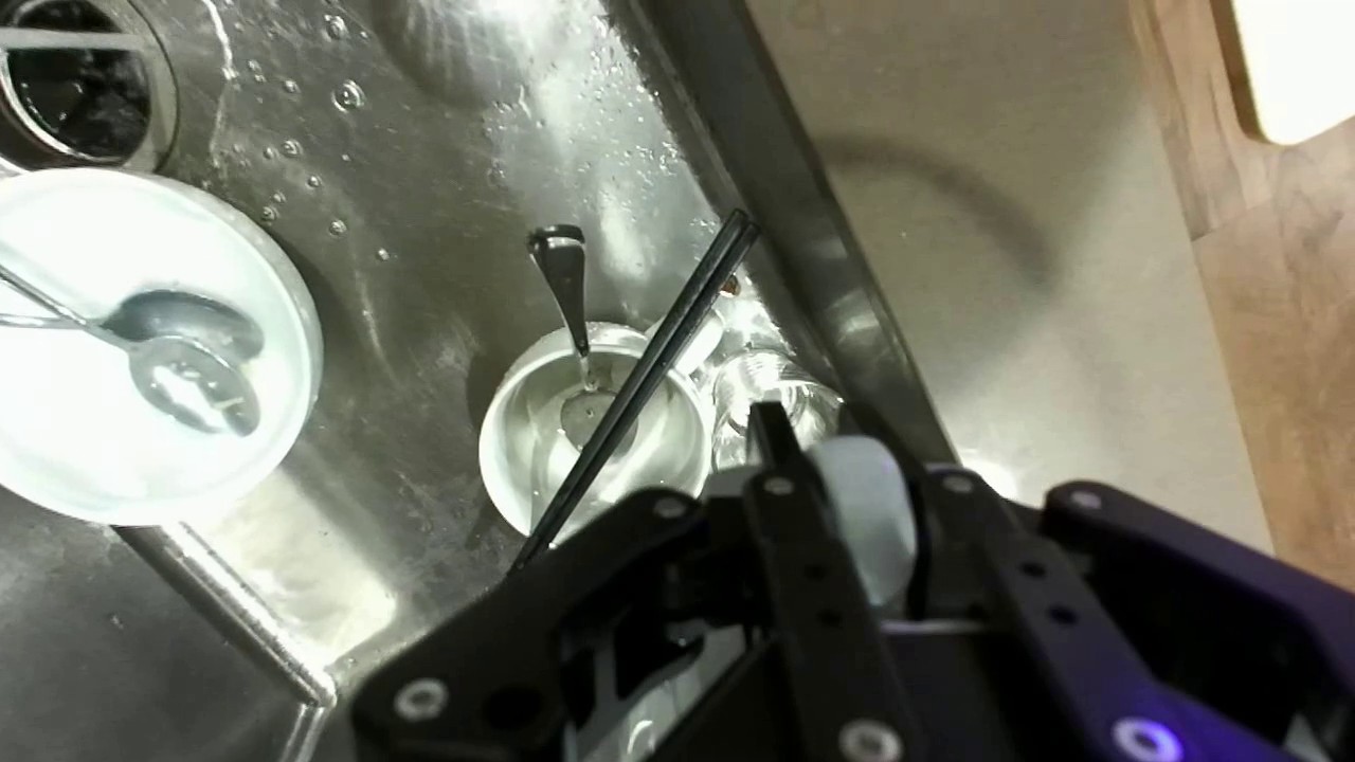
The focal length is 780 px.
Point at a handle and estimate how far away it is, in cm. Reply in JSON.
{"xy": [868, 518], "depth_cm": 13.1}
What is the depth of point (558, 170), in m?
0.396
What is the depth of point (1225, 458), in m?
0.275
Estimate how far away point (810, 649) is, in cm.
8.3
